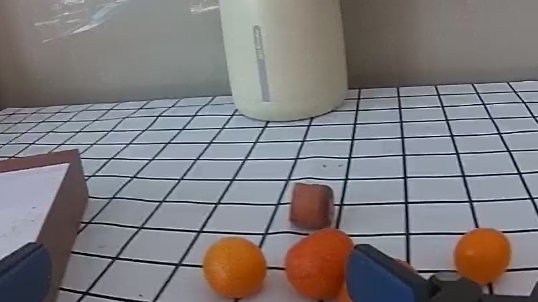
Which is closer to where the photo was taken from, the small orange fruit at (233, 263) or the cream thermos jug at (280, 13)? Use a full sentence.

In the depth comparison of the small orange fruit at (233, 263) and the cream thermos jug at (280, 13), the closer one is the small orange fruit.

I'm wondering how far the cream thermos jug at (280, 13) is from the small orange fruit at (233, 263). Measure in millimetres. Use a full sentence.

distance from the small orange fruit at (233, 263) to the cream thermos jug at (280, 13) is roughly 296 millimetres

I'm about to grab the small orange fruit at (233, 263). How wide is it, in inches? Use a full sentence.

The real width of the small orange fruit at (233, 263) is roughly 1.4 inches.

